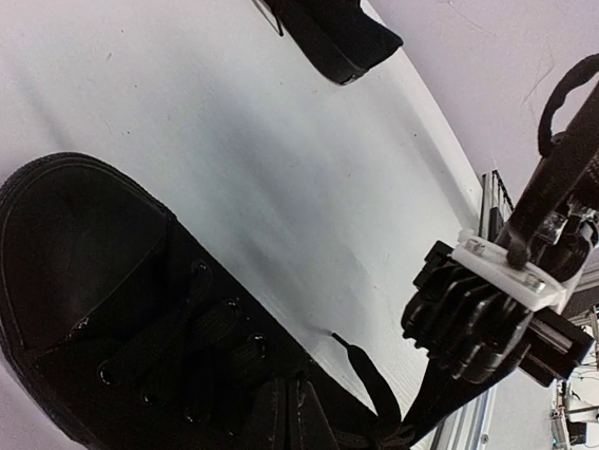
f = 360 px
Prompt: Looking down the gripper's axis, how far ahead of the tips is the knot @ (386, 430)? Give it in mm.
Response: 15 millimetres

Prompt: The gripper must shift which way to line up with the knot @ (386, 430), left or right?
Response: right

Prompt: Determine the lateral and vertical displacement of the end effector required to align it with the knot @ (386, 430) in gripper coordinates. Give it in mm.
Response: right by 40 millimetres, then down by 52 millimetres

